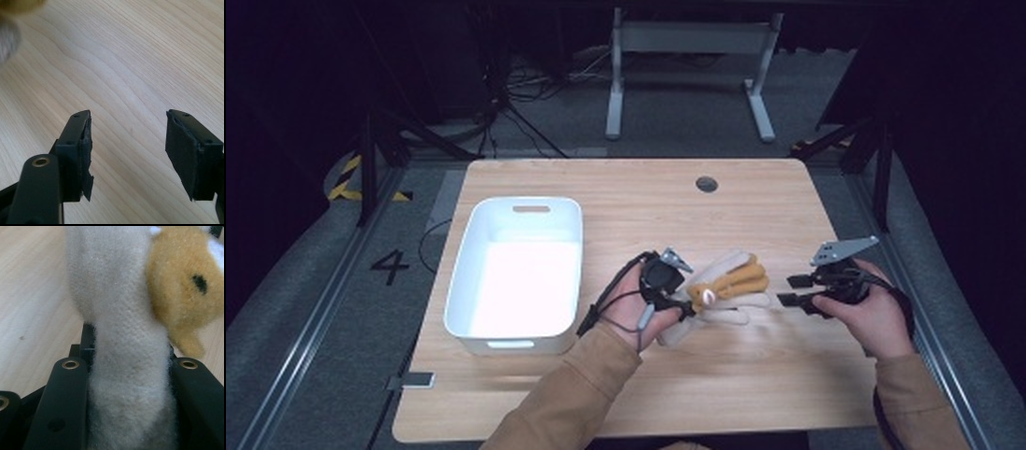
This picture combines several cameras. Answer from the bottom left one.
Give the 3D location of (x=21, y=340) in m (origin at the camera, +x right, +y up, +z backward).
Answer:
(-0.082, -0.002, -0.179)

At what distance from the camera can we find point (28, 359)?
0.173 metres

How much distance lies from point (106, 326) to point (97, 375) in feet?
0.062

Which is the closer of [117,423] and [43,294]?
[117,423]

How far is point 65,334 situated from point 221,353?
17.9 cm

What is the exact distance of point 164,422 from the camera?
0.227 feet

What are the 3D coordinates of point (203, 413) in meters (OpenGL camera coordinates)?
(0.025, -0.020, -0.056)

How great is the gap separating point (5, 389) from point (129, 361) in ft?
0.431

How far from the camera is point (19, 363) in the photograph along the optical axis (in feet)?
0.557

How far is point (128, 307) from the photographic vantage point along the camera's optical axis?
0.070m

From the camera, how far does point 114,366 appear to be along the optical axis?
0.240ft

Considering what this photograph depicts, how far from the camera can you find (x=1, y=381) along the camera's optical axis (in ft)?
0.527

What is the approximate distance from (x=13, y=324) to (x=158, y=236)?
156 mm

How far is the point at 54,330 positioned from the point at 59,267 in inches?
3.16

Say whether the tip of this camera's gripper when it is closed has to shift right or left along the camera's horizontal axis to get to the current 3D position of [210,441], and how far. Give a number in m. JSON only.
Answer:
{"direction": "right", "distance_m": 0.019}

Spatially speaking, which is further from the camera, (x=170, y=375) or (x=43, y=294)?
(x=43, y=294)

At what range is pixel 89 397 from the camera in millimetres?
72

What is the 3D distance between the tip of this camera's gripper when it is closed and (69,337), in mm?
93

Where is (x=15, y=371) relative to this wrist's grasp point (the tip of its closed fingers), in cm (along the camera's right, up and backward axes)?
(-8.7, -2.2, -5.4)

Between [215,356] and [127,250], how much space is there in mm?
205

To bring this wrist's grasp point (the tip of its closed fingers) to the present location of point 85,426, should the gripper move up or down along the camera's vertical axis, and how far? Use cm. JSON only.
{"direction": "down", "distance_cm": 1.7}

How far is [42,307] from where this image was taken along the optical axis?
0.650 feet

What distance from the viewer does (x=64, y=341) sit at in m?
0.190

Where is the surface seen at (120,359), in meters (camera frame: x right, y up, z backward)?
(0.003, -0.008, -0.072)
